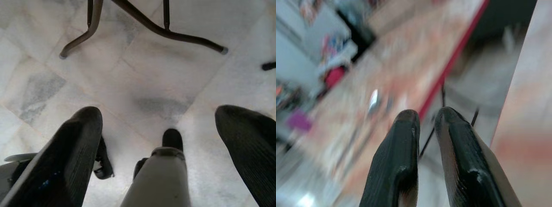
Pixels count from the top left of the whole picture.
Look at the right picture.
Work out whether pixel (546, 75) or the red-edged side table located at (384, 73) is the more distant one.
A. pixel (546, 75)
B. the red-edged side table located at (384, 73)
B
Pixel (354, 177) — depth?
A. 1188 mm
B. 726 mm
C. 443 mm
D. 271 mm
D
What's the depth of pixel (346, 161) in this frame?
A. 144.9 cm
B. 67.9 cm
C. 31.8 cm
C
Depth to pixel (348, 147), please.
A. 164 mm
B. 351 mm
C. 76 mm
B
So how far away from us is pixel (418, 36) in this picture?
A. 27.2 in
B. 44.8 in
A
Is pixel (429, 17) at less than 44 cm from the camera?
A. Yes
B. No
B
